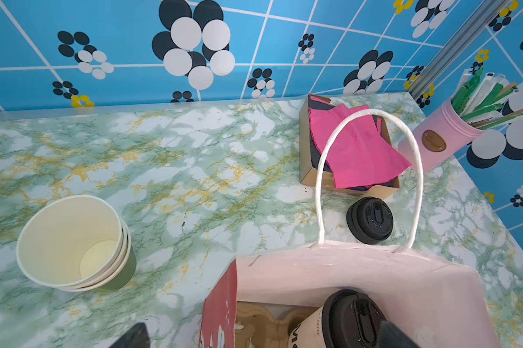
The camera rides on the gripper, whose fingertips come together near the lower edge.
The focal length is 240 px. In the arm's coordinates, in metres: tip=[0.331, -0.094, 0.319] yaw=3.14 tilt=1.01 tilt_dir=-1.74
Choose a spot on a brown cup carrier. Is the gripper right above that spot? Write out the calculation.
Brown cup carrier: at (262, 333)
Going straight down, the gripper lands at: (236, 338)
Gap right in the picture ≈ 0.076 m
Gap up in the picture ≈ 0.010 m
Picture right, in the arm's axes = (cos(yaw), sin(yaw)) = (cos(3.14), sin(3.14)) = (-1.000, 0.002)
Picture up, in the arm's axes = (-sin(yaw), cos(yaw)) = (-0.002, -1.000)
Move = gap right · picture right + gap up · picture up = 0.076 · (-1.000, 0.002) + 0.010 · (-0.002, -1.000) = (-0.076, -0.010) m
Goal = tip + move = (0.331, -0.094) + (-0.076, -0.010) = (0.255, -0.104) m
Distance to move = √((-0.076)² + (-0.010)²) = 0.077 m
Lined up (within 0.02 m)? 0.077 ≥ 0.02, so no
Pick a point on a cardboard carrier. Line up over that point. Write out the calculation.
Cardboard carrier: at (426, 292)
Going straight down, the gripper lands at: (236, 338)
Gap right in the picture ≈ 0.195 m
Gap up in the picture ≈ 0.037 m
Picture right, in the arm's axes = (cos(yaw), sin(yaw)) = (cos(3.14), sin(3.14)) = (-1.000, 0.002)
Picture up, in the arm's axes = (-sin(yaw), cos(yaw)) = (-0.002, -1.000)
Move = gap right · picture right + gap up · picture up = 0.195 · (-1.000, 0.002) + 0.037 · (-0.002, -1.000) = (-0.195, -0.037) m
Goal = tip + move = (0.331, -0.094) + (-0.195, -0.037) = (0.136, -0.131) m
Distance to move = √((-0.195)² + (-0.037)²) = 0.198 m
Lined up before the move (within 0.02 m)? 0.198 ≥ 0.02, so no
